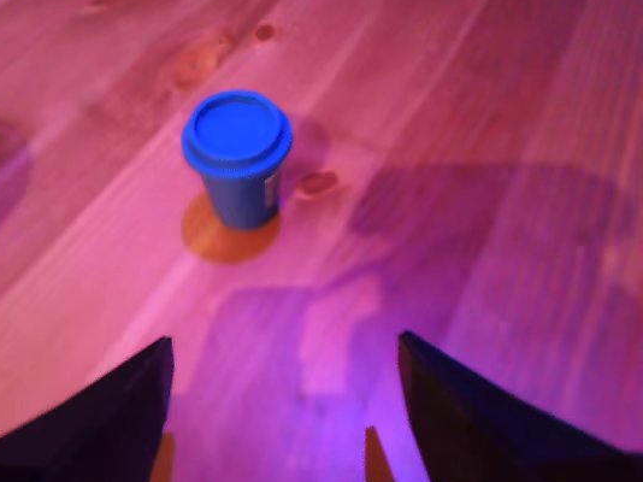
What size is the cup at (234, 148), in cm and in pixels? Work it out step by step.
Real size ~ 4.6 cm
Edge pixels: (220, 219), (247, 91)
Size in pixels = sqrt((247 - 220)**2 + (219 - 91)**2) = 131 px
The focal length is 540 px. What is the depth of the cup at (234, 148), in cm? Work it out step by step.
Depth = focal length * real size / size in pixels = 540 * 4.6 / 131 = 19.0 cm
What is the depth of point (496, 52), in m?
0.25
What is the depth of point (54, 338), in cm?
18.0
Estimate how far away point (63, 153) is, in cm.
23.0
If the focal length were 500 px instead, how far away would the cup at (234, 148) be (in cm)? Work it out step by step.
Depth = focal length * real size / size in pixels = 500 * 4.6 / 131 = 17.6 cm
